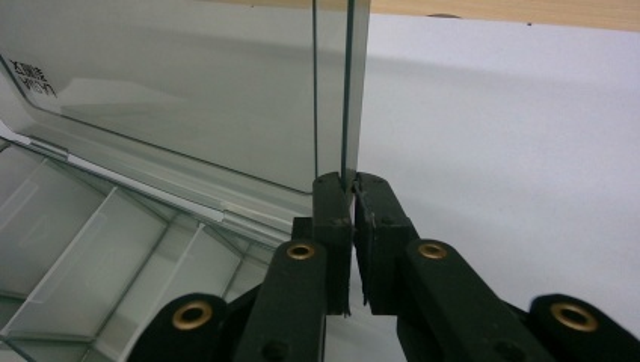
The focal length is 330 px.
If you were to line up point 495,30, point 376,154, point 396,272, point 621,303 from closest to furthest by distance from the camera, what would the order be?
point 396,272
point 621,303
point 376,154
point 495,30

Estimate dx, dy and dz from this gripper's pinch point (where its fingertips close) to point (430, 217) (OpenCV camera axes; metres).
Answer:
(0.043, 0.011, 0.039)

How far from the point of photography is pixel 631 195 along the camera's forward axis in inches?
5.55

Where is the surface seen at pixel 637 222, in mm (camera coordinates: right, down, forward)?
(132, 18, 135)

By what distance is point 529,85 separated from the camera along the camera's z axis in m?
0.178

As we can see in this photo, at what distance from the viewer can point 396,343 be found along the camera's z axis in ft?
0.422

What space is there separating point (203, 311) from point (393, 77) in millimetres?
178

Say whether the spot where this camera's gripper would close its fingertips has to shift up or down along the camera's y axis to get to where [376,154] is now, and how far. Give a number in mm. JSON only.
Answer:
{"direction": "up", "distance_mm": 20}

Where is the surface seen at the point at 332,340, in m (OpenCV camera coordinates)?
(0.005, 0.065, 0.133)

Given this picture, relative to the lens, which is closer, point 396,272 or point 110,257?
point 396,272

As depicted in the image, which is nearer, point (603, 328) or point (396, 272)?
point (603, 328)

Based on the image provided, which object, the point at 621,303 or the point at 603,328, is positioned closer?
the point at 603,328

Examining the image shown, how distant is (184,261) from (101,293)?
0.200 ft

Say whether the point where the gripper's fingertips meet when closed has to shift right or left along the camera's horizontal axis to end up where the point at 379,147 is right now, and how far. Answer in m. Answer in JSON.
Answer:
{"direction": "right", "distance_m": 0.023}

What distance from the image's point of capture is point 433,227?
0.489 feet

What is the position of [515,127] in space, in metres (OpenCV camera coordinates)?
(0.100, -0.027, 0.167)

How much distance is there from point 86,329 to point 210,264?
0.221ft

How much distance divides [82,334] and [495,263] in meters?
0.180

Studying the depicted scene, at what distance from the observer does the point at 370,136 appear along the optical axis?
0.180m

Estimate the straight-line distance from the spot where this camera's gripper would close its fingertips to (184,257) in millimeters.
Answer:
61

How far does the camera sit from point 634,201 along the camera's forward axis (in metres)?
0.140

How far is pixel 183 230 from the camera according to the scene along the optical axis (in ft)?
0.558

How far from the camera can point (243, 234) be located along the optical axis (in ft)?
0.384

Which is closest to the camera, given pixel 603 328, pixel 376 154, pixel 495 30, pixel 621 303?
pixel 603 328

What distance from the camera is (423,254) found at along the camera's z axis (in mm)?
68

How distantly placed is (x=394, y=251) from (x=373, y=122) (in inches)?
4.75

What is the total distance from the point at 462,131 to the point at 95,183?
0.650 ft
